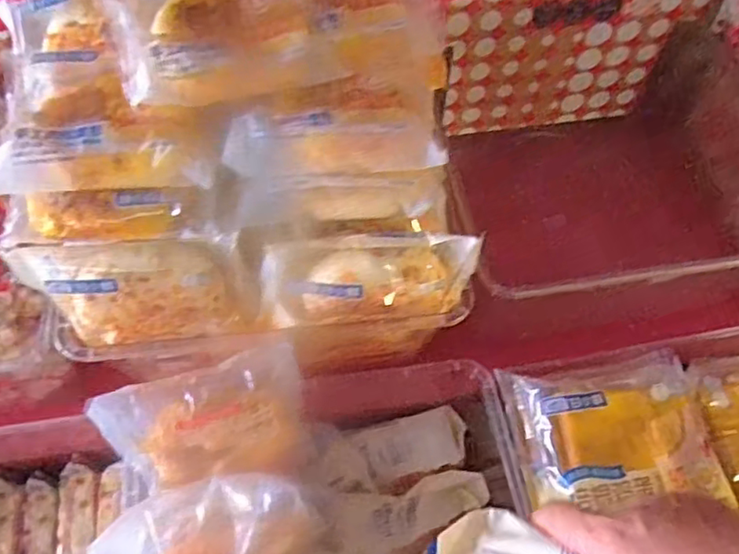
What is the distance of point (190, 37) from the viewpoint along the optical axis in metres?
0.39

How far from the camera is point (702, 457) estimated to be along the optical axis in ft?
1.57

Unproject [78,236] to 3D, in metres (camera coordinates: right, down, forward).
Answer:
(-0.179, -0.025, 0.376)

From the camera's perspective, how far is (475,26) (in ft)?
1.88

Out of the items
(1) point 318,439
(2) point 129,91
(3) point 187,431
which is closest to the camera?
(2) point 129,91

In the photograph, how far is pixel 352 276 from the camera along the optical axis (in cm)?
38.7

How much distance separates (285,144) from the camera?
1.192ft

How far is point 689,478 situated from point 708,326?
10.72 inches

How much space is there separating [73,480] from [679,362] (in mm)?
531

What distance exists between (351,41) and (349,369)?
0.850 ft

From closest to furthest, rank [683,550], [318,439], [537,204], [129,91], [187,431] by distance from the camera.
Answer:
[683,550] → [129,91] → [187,431] → [318,439] → [537,204]

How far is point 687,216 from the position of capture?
70.1 centimetres

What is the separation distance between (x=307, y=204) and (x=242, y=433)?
0.18m

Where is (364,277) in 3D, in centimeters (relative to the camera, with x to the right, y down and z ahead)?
(-0.3, 0.0, 39.1)

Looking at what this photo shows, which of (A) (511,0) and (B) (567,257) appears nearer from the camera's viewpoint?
(A) (511,0)

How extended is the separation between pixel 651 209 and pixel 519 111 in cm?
20.5

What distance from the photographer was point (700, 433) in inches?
19.18

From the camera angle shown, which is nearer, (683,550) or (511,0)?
(683,550)

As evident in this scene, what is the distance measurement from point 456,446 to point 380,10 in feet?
1.21

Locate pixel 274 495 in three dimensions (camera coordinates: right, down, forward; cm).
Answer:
(-6.1, 14.1, 39.4)

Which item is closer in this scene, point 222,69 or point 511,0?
point 222,69

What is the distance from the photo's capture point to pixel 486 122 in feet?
2.29

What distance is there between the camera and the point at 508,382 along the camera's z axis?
1.675 ft
